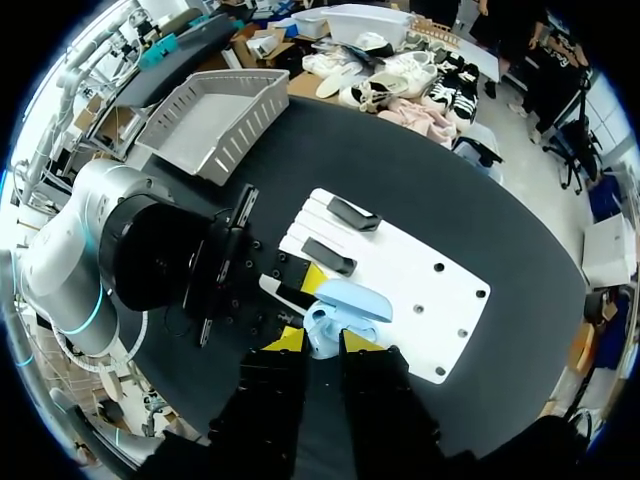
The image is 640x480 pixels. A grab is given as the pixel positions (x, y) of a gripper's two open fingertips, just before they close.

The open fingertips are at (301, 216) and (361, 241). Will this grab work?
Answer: No

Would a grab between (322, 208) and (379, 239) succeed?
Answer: Yes

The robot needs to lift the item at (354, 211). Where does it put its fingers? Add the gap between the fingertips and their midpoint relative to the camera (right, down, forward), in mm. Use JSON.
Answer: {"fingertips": [[344, 233], [360, 206]], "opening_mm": 43, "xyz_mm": [36, -41, 269]}

